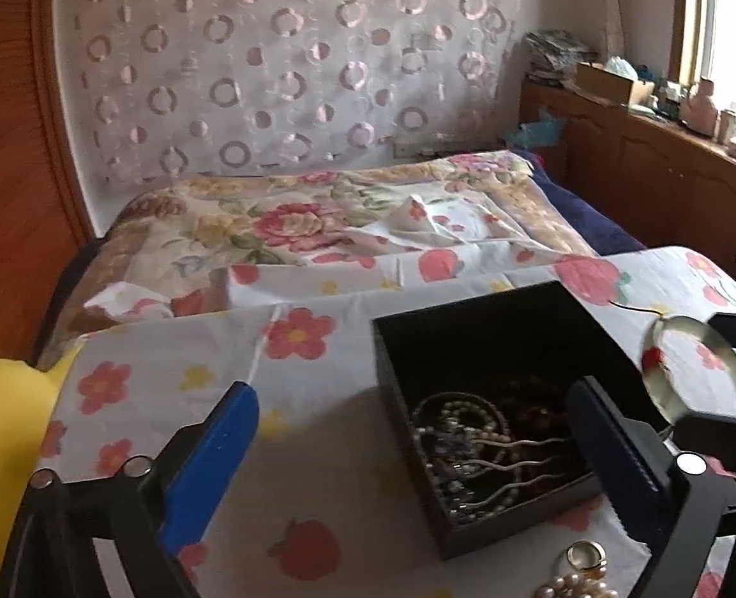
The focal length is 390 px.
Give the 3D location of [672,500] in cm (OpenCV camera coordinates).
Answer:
(5.8, 4.2, 5.3)

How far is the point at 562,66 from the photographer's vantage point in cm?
156.0

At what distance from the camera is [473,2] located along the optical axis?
4.931 ft

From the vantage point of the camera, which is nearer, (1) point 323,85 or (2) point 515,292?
(2) point 515,292

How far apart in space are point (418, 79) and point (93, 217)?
1895mm

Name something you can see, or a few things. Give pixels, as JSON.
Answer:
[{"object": "bangle", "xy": [703, 369]}, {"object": "gold ring", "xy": [588, 558]}]

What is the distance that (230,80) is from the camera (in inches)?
61.74

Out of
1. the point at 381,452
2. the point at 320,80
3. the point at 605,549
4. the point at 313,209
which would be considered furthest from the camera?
the point at 320,80

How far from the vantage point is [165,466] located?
0.074 m

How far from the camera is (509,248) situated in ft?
2.189

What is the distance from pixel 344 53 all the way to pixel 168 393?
1829 mm

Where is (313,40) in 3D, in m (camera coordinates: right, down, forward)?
(-0.289, -1.192, 1.538)

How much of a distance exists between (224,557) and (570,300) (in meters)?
0.252

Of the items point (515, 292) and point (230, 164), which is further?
point (230, 164)

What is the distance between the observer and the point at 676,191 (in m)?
1.082

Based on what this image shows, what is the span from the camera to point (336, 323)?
304mm

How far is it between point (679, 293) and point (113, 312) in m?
0.839

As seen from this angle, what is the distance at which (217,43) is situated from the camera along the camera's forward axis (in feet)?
4.725
